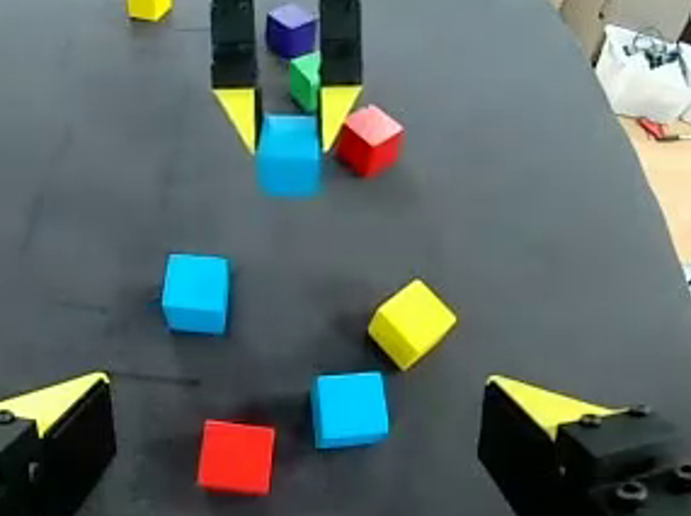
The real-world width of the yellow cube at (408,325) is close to 0.037 m.
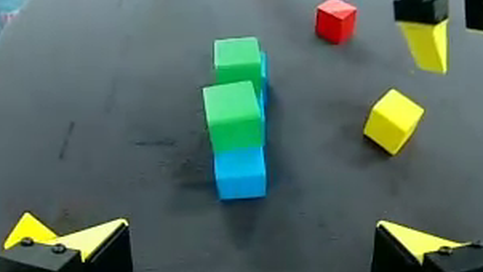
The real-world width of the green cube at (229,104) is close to 0.032 m.
